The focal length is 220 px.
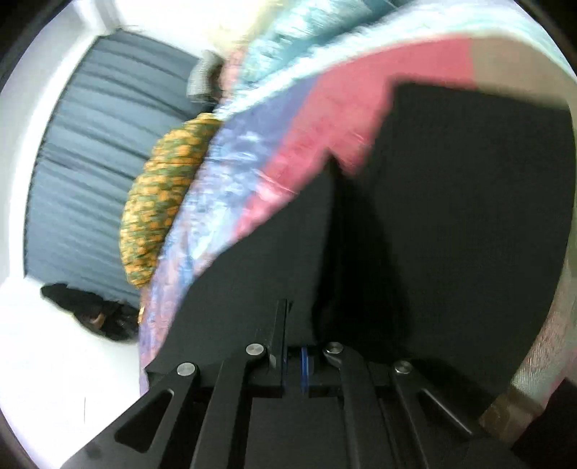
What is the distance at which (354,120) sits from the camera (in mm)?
149

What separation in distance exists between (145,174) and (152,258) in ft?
1.285

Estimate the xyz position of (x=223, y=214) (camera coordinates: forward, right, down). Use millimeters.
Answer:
(344, -109, -54)

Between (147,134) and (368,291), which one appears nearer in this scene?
(368,291)

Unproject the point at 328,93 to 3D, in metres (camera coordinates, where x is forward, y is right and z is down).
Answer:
(0.198, 0.041, -0.167)

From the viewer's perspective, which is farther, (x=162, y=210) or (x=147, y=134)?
(x=147, y=134)

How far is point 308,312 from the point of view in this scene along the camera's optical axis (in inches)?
3.96

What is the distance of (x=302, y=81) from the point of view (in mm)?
280

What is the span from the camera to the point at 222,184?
1.386 ft

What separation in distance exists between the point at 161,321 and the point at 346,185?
0.593 m

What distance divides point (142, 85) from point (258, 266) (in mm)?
2512

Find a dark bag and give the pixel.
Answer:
(87, 310)

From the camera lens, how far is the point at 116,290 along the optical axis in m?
2.005

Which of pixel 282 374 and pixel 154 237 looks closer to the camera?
pixel 282 374

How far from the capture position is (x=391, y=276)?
0.103m

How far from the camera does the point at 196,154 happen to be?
76.2 cm

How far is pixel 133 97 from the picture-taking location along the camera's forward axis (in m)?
1.360
